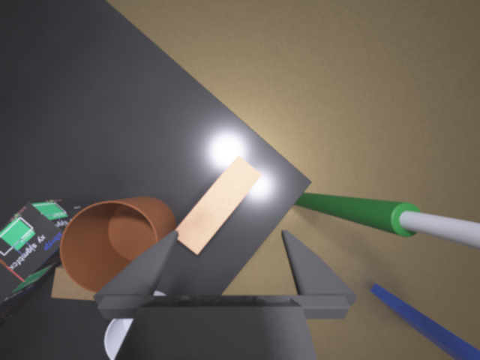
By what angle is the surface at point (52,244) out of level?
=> Approximately 0 deg.
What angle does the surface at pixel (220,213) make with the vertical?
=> Approximately 90 deg.
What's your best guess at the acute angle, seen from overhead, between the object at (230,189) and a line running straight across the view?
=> Approximately 50 deg.
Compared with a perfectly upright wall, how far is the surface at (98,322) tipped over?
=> Approximately 90 deg.
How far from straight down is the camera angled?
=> Approximately 6 deg.
